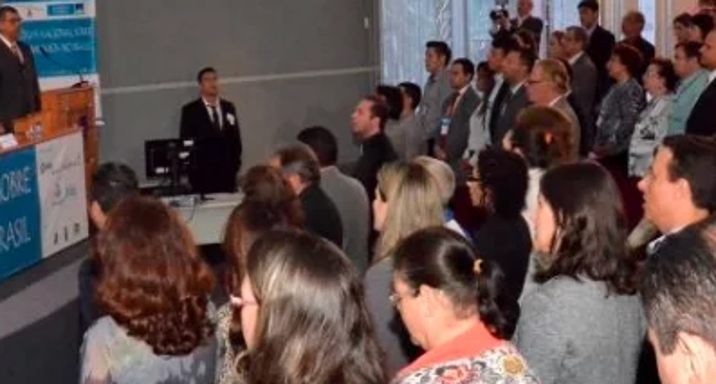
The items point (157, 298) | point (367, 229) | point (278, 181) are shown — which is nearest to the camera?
point (157, 298)

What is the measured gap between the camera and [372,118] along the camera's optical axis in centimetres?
750

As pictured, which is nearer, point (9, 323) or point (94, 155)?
point (9, 323)

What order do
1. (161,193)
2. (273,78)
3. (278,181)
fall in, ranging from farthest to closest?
1. (273,78)
2. (161,193)
3. (278,181)

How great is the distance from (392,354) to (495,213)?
0.85 metres

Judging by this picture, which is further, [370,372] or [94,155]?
[94,155]

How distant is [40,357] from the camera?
6.23 metres

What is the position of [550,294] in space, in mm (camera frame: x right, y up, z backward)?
(450, -243, -3252)

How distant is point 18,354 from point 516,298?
271cm

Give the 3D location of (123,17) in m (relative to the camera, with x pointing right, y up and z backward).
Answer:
(-2.08, 1.56, -12.02)

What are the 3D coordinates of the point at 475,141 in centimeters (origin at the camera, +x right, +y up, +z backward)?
(78, 34, -929)

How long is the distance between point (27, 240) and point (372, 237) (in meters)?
1.90

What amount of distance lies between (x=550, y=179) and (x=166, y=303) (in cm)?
97

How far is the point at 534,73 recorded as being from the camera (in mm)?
7927

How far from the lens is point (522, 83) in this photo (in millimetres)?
8440

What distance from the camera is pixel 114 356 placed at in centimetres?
315

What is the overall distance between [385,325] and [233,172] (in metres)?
5.76

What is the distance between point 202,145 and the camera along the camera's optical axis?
8.68 m

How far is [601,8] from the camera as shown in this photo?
55.4 feet

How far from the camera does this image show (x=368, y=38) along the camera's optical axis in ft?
46.2

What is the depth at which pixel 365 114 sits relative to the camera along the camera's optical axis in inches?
295

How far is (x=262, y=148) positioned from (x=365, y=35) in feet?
5.87

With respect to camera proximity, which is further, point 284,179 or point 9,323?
point 9,323
